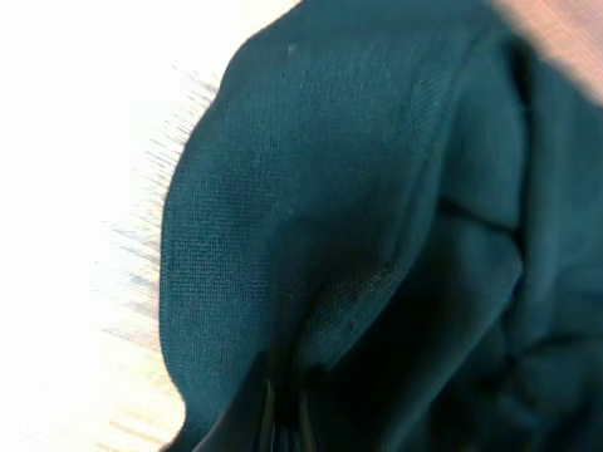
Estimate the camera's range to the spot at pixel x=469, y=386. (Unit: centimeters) roughly 20.2 cm
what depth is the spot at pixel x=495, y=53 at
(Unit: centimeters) roughly 16.3 cm
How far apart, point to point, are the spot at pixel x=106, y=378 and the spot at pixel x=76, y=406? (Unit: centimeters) roughly 1.8 cm
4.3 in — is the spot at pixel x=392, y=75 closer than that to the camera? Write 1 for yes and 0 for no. 0
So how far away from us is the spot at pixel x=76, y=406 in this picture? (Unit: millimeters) roughly 163 mm
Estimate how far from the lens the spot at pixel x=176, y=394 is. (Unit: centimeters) roughly 17.1 cm
